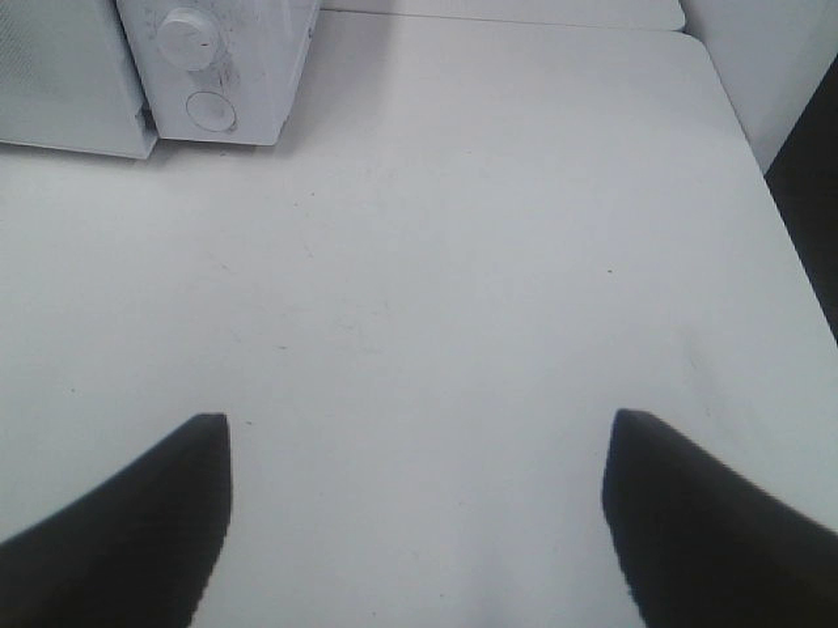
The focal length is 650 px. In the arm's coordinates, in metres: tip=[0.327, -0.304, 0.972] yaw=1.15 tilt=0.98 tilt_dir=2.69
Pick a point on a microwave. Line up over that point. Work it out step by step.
Microwave: pixel (221, 67)
Spot straight below the gripper: below the picture
Gap right in the picture ≈ -0.124 m
Gap up in the picture ≈ 0.354 m
Picture right, in the arm's axes = (cos(yaw), sin(yaw)) = (cos(1.15), sin(1.15)) = (0.408, 0.913)
Picture up, in the arm's axes = (-sin(yaw), cos(yaw)) = (-0.913, 0.408)
Move = gap right × picture right + gap up × picture up = -0.124 × (0.408, 0.913) + 0.354 × (-0.913, 0.408) = (-0.374, 0.031) m
Target = tip + move = (0.327, -0.304) + (-0.374, 0.031) = (-0.047, -0.273) m
Length of the move = √((-0.374)² + 0.031²) = 0.375 m
Lined up already (within 0.02 m)? 0.375 ≥ 0.02, so no
